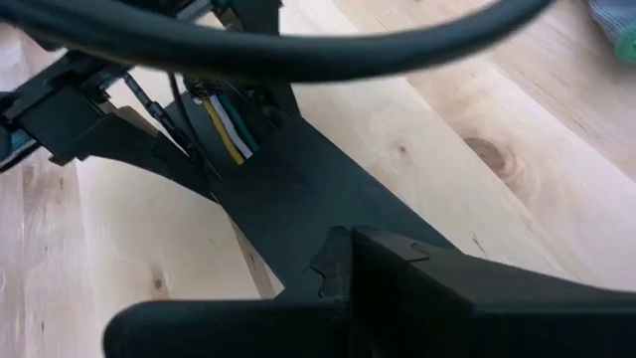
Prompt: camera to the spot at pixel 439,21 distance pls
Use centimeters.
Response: 19.9 centimeters.

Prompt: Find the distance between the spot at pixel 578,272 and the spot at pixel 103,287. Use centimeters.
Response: 23.1 centimeters.

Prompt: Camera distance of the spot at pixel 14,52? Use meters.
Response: 0.286 meters.

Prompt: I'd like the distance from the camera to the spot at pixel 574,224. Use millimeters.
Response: 138 millimeters.

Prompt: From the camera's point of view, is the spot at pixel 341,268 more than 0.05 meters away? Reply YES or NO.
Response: YES.

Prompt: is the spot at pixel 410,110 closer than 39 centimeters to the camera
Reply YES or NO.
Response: YES.

